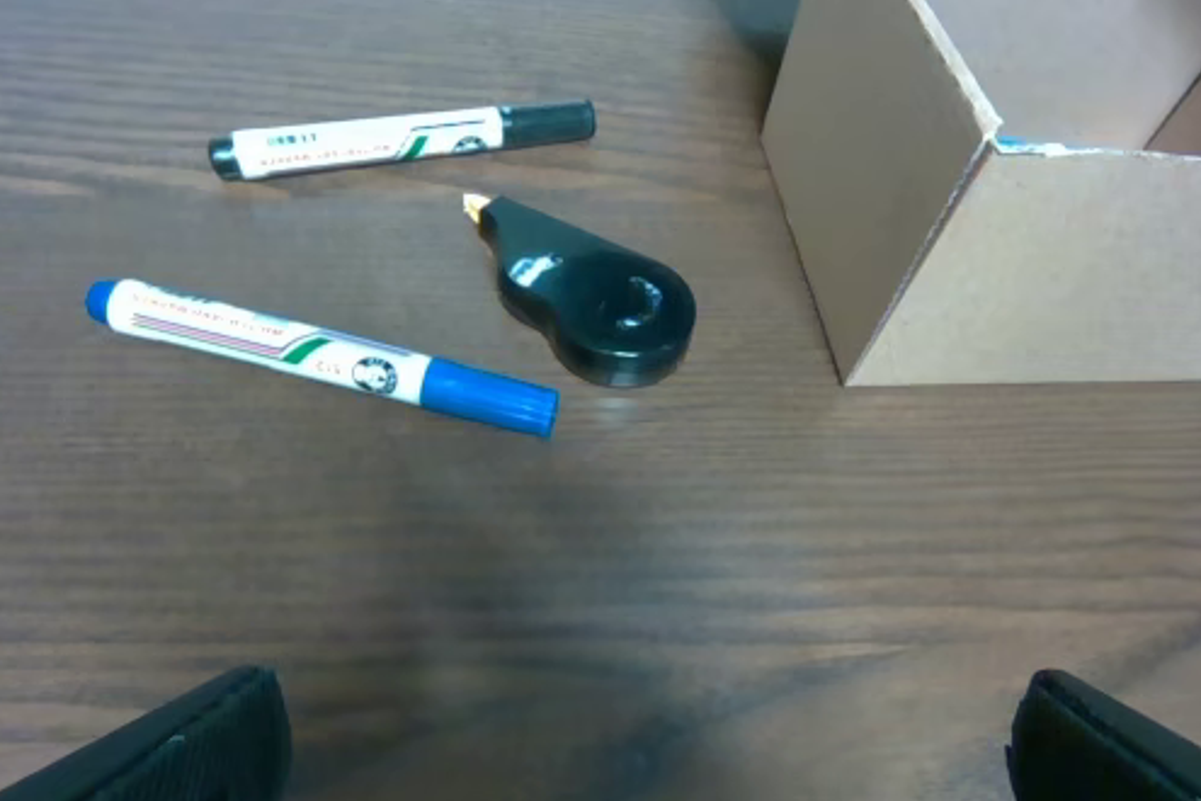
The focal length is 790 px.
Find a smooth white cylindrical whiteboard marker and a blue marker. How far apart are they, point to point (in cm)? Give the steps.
Smooth white cylindrical whiteboard marker: pixel (258, 154), depth: about 26.9 cm
Blue marker: pixel (294, 348), depth: about 22.6 cm
Difference across the image: about 7.8 cm
Depth difference = 26.9 - 22.6 = 4.3 cm
Straight-line distance = sqrt(difference across the image^2 + depth difference^2) = sqrt(7.8^2 + 4.3^2) = 8.9 cm
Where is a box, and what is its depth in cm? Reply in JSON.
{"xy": [1093, 178], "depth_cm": 19.5}
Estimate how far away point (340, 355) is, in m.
0.227
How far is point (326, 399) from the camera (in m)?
0.235
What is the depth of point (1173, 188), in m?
0.200
